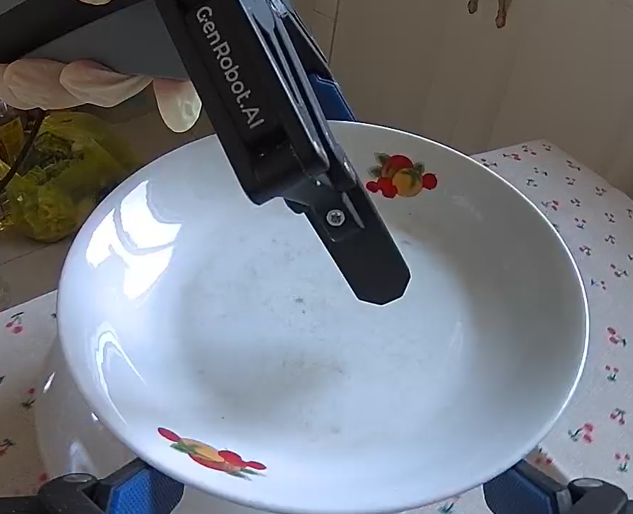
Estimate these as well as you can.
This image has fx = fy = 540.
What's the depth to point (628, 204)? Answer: 437 millimetres
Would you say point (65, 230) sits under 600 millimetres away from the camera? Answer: No
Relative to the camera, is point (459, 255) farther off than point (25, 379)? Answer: No
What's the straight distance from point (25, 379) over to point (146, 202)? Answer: 151 millimetres
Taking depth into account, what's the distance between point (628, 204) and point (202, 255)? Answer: 419 millimetres
